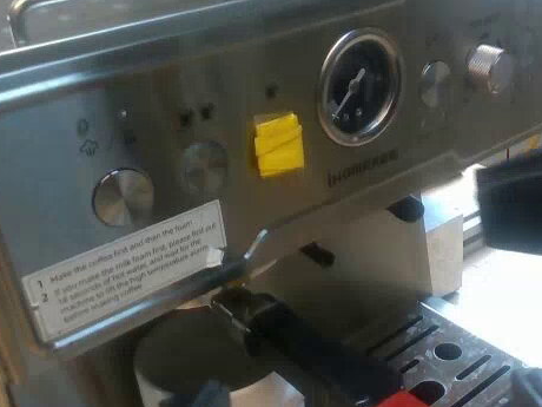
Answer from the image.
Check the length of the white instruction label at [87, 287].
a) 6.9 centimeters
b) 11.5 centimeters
a
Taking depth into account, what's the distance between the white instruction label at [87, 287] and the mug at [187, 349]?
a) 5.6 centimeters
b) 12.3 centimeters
b
